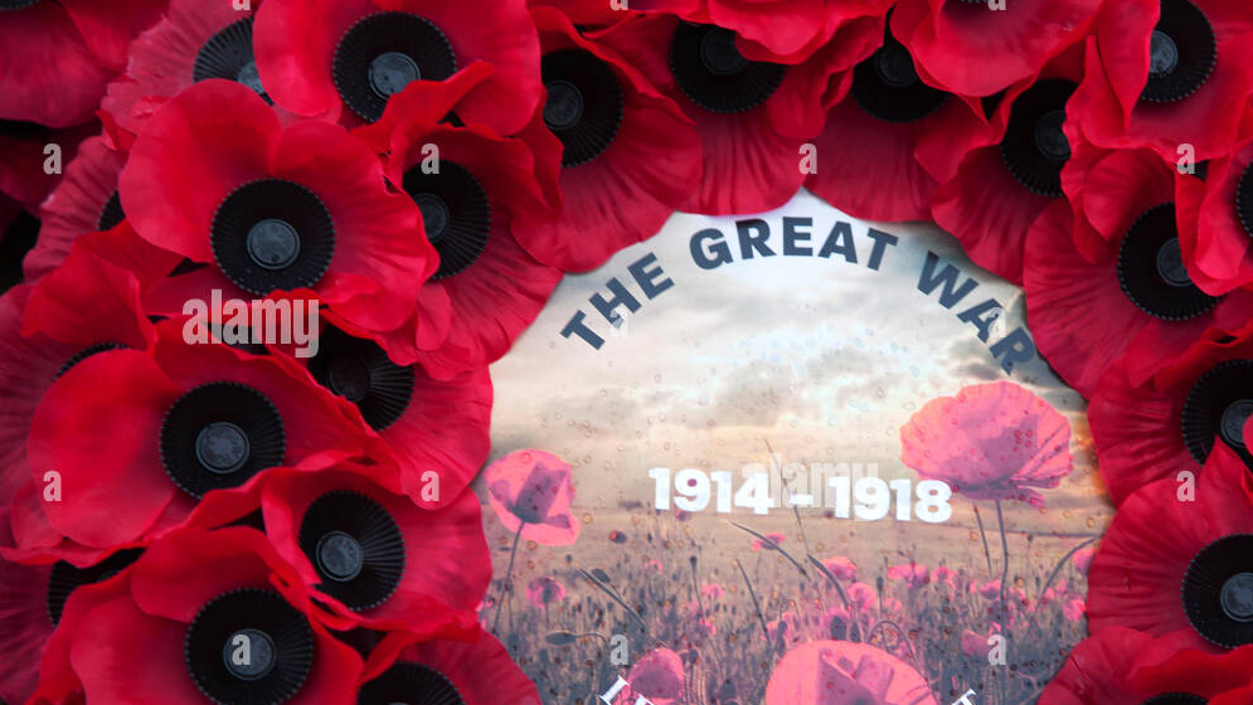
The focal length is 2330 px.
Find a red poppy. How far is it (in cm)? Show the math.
Location: (173, 436)
Endpoints: (33, 466), (353, 411)
Size in pixels = √((353 - 33)² + (466 - 411)²) = 325 px
True size ≈ 8.7 cm
Depth = focal length × true size / size in pixels = 2330 × 8.7 / 325 = 62.4 cm
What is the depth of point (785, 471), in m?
0.67
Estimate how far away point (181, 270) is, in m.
0.65
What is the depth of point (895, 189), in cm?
68.9
